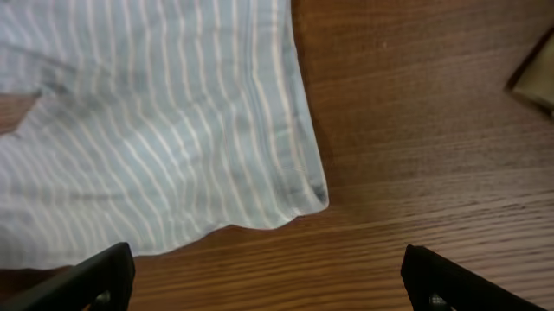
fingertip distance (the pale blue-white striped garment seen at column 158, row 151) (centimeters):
11.7
